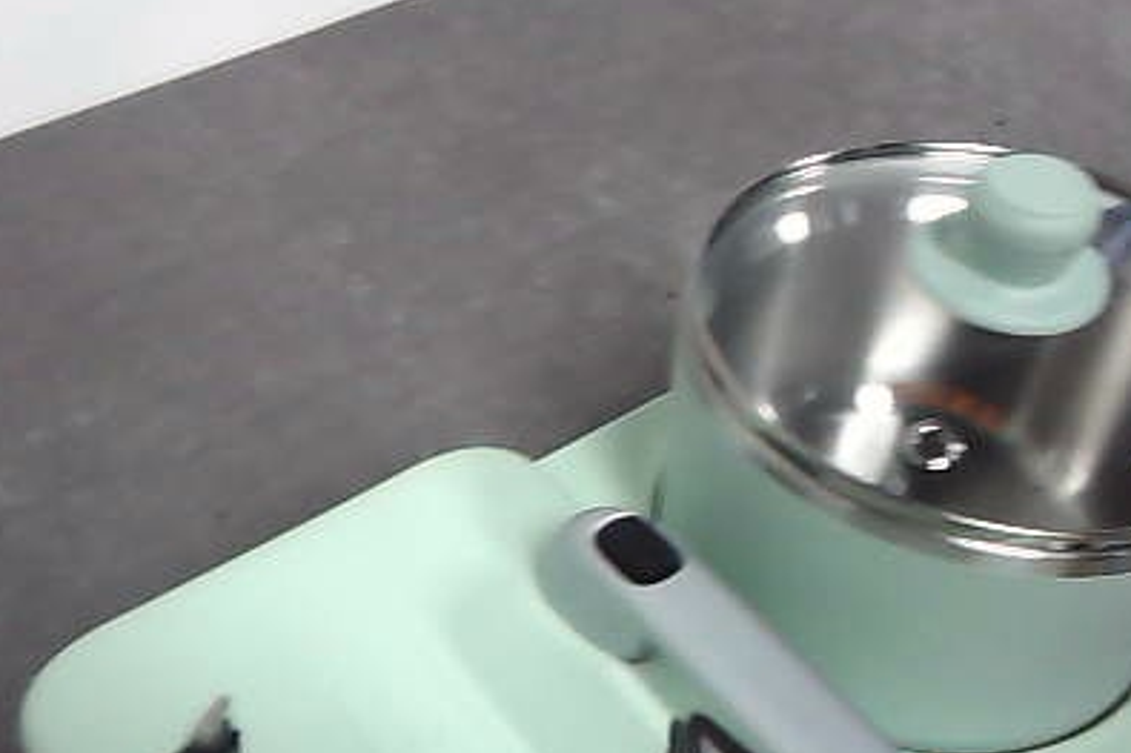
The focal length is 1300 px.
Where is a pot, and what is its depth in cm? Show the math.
Pixel: (874, 327)
Edge pixels: (961, 752), (997, 149)
Size in the image = √((997 - 961)² + (752 - 149)²) = 604 px
Physical size ≈ 16.0 cm
Depth = focal length · physical size / size in the image = 1300 · 16.0 / 604 = 34.4 cm
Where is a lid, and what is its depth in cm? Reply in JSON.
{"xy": [983, 319], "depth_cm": 32.8}
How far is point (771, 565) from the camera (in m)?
0.347
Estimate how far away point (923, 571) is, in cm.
31.3
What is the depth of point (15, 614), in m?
0.464
